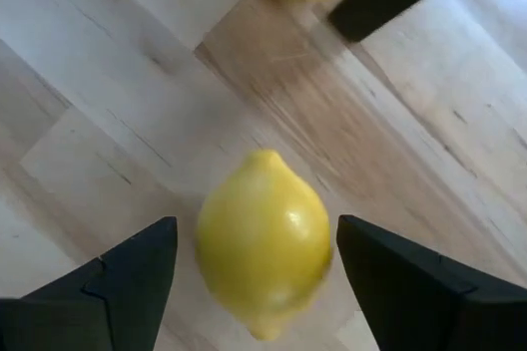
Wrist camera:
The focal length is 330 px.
I need to line up with the yellow lemon at (263,234). How far sideways in cm? Just the number. Use signs: + is right. Answer: -0.2
